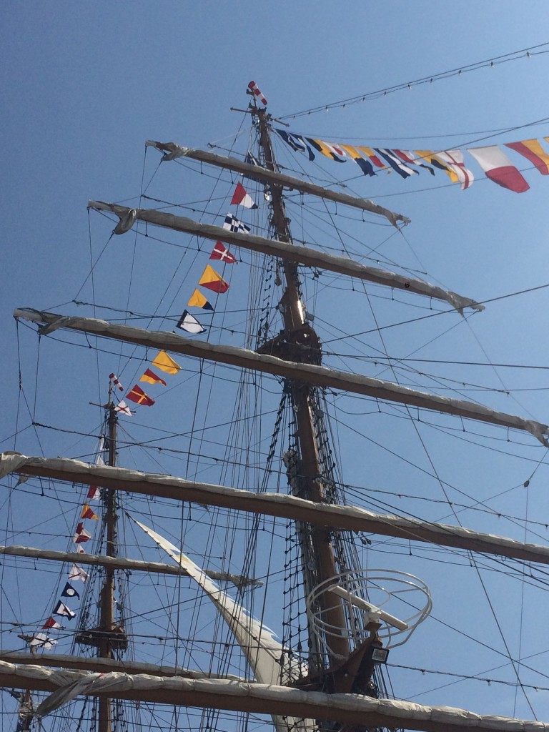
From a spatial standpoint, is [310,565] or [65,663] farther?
[65,663]

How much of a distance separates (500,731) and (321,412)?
6984mm

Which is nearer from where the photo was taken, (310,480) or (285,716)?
(285,716)

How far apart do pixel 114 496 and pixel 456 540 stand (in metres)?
12.1

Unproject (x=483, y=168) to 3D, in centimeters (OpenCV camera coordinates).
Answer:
(354, -335, 1497)

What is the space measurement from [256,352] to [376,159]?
16.3 ft

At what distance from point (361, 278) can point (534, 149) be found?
17.9ft

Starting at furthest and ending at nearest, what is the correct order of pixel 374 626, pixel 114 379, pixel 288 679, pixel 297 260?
1. pixel 114 379
2. pixel 297 260
3. pixel 288 679
4. pixel 374 626

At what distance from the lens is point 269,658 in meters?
18.6

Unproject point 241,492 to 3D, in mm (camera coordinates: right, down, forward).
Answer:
(-542, 2113, 14711)

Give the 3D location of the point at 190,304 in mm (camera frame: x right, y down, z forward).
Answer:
(-1752, -1290, 18422)

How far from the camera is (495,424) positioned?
58.6 feet

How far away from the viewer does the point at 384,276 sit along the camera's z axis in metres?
19.3

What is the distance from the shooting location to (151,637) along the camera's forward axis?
18.9m

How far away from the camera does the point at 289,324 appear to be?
63.8ft

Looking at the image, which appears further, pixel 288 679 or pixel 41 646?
pixel 41 646

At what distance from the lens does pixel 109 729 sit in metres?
21.0

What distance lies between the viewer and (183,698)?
488 inches

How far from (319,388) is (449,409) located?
111 inches

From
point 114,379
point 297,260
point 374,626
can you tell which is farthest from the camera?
point 114,379

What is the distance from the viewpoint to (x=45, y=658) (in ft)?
63.9

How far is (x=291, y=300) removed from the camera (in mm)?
20000

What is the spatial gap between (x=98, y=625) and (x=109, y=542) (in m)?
2.42
